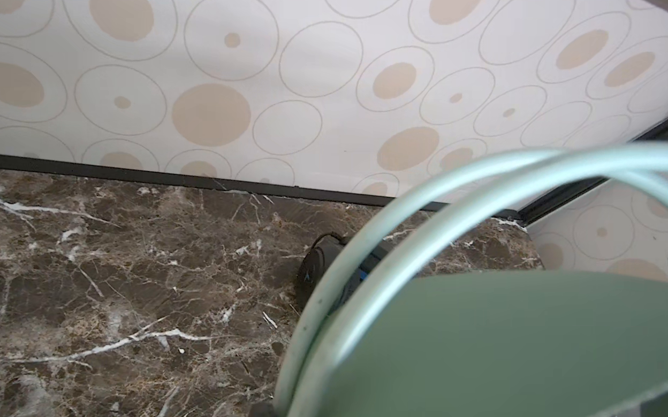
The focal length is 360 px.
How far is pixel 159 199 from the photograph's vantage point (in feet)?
1.557

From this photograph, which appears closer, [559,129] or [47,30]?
[47,30]

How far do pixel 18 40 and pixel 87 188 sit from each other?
0.569 ft

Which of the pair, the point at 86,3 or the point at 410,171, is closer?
the point at 86,3

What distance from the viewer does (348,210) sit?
0.637 metres

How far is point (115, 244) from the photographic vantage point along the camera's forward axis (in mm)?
419

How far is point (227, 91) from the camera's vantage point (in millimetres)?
445

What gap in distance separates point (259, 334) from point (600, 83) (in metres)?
0.608

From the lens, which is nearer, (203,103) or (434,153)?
(203,103)

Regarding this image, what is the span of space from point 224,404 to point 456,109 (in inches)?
19.77

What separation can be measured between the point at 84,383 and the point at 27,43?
333mm

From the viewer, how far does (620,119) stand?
696 mm

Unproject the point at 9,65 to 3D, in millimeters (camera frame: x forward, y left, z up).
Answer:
(339, 344, 142)

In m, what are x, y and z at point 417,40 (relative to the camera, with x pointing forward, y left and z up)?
(0.457, -0.096, 0.188)

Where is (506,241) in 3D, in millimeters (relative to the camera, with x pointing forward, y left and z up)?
(806, -350, -66)

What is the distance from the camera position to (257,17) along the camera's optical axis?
0.378 m

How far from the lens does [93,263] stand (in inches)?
15.59

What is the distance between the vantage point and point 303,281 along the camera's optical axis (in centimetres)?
48.1

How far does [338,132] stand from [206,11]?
0.255 metres

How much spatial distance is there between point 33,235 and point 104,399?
0.649ft

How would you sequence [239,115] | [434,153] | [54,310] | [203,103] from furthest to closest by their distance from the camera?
1. [434,153]
2. [239,115]
3. [203,103]
4. [54,310]

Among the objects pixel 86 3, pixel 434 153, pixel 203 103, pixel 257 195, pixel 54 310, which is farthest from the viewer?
pixel 434 153

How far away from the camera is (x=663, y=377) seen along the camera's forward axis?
0.195ft
